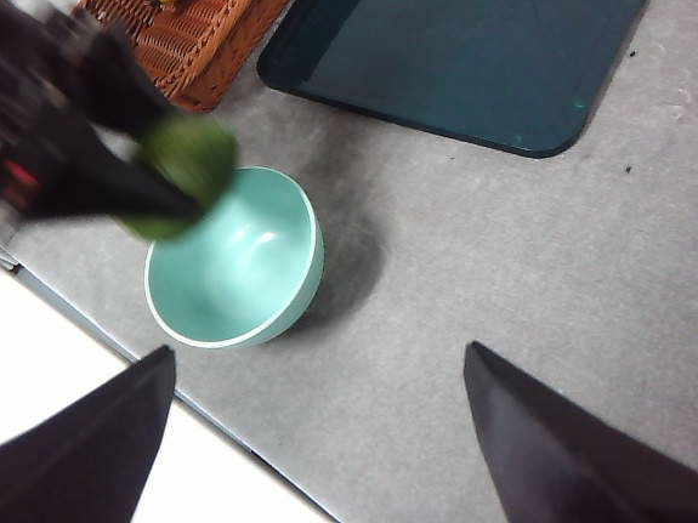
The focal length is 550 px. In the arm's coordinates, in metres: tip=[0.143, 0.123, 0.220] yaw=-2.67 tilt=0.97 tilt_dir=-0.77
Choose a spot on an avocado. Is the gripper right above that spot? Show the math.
Avocado: pixel (191, 164)
Going straight down, the gripper lands at: (482, 468)
Gap right in the image ≈ -0.094 m
Gap up in the image ≈ 0.121 m
Image right, in the arm's axes = (cos(yaw), sin(yaw)) = (cos(-2.67), sin(-2.67)) = (-0.891, -0.454)
Image up, in the arm's axes = (-sin(yaw), cos(yaw)) = (0.454, -0.891)
Move = gap right * image right + gap up * image up = -0.094 * (-0.891, -0.454) + 0.121 * (0.454, -0.891) = (0.139, -0.065) m
Target = tip + move = (0.143, 0.123) + (0.139, -0.065) = (0.282, 0.058) m
Distance to move = sqrt(0.139^2 + (-0.065)^2) = 0.153 m
Lined up (within 0.02 m)? 0.153 >= 0.02, so no
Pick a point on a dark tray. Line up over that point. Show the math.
Dark tray: pixel (455, 39)
Going straight down, the gripper lands at: (482, 468)
Gap right in the image ≈ 0.023 m (as if seen from straight overhead; perspective puts the point's pixel left of the landing spot)
Gap up in the image ≈ 0.288 m
Image right, in the arm's axes = (cos(yaw), sin(yaw)) = (cos(-2.67), sin(-2.67)) = (-0.891, -0.454)
Image up, in the arm's axes = (-sin(yaw), cos(yaw)) = (0.454, -0.891)
Move = gap right * image right + gap up * image up = 0.023 * (-0.891, -0.454) + 0.288 * (0.454, -0.891) = (0.110, -0.267) m
Target = tip + move = (0.143, 0.123) + (0.110, -0.267) = (0.253, -0.144) m
Distance to move = sqrt(0.110^2 + (-0.267)^2) = 0.289 m
Lined up before moving (within 0.02 m)? 0.289 >= 0.02, so no
